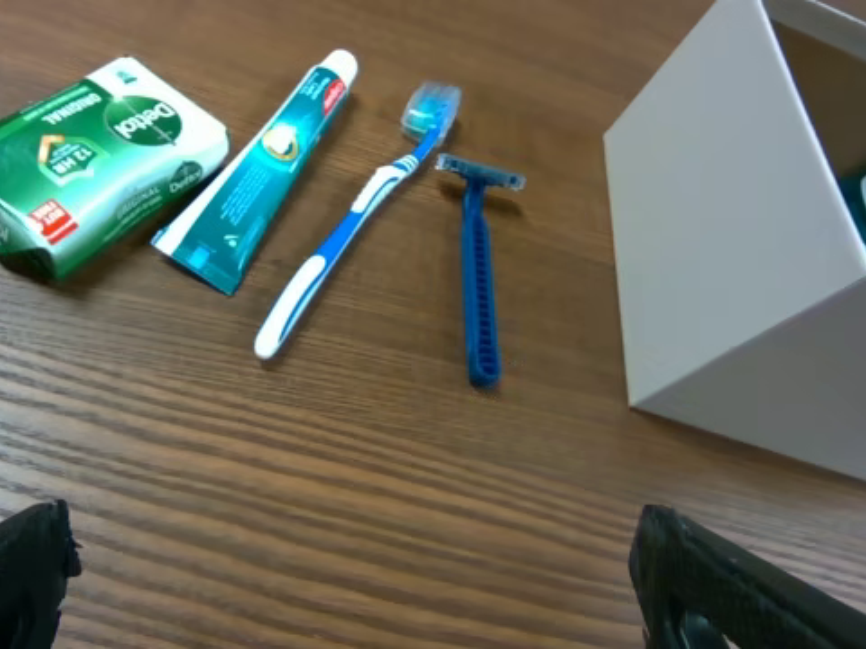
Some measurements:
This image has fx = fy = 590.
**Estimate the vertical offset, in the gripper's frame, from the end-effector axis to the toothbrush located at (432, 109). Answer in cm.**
It's 4.0 centimetres up in the gripper's frame.

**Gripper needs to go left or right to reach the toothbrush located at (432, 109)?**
It's right for the toothbrush located at (432, 109).

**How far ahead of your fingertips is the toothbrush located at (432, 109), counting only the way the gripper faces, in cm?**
24.5 centimetres or so.

